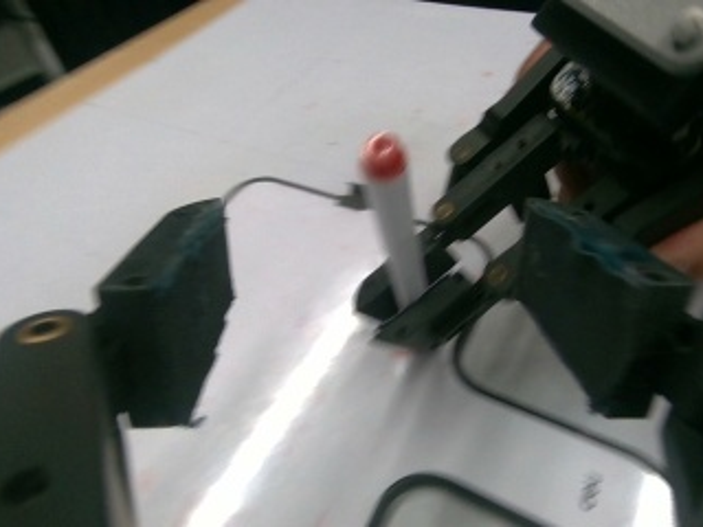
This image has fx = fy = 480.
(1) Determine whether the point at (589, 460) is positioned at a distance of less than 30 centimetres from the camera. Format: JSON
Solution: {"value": true}
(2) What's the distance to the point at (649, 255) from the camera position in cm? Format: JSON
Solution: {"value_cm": 8.0}
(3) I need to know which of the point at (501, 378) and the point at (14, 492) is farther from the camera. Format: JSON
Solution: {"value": "point at (501, 378)"}
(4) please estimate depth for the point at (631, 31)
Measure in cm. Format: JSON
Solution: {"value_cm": 11.7}
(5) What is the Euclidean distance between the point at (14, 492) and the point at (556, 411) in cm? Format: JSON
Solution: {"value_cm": 18.5}
